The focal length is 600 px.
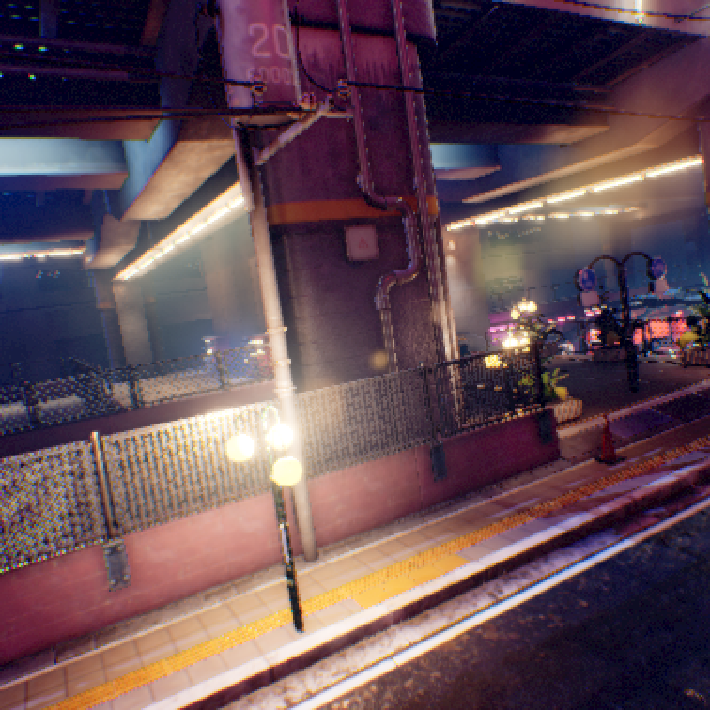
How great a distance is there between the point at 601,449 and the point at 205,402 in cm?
1207

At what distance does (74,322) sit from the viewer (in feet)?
155

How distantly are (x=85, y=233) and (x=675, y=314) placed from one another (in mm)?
43132

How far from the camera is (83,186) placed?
61.7ft

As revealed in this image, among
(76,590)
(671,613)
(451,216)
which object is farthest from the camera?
(451,216)

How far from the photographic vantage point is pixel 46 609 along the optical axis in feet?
23.4

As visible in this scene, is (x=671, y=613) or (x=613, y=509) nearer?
(x=671, y=613)

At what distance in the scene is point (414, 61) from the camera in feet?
35.6

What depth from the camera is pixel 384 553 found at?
320 inches

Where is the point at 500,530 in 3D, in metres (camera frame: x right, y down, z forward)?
(2.03, 2.40, 8.17)

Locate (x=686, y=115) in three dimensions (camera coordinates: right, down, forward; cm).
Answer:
(997, -720, 1702)

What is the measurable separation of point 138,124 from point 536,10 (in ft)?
30.5

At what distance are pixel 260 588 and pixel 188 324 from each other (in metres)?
48.2

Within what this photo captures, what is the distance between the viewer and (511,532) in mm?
8079

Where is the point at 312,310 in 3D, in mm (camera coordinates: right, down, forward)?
(-659, -754, 10105)

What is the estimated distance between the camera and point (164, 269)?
165ft

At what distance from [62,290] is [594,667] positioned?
4859 centimetres

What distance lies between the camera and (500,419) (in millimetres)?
9792

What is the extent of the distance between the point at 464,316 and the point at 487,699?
28.3m

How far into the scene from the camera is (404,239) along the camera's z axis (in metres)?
10.8

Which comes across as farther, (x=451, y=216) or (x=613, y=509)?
(x=451, y=216)

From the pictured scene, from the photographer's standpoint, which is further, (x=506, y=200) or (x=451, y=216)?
(x=451, y=216)

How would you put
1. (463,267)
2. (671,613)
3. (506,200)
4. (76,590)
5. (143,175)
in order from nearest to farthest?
(671,613) < (76,590) < (143,175) < (506,200) < (463,267)
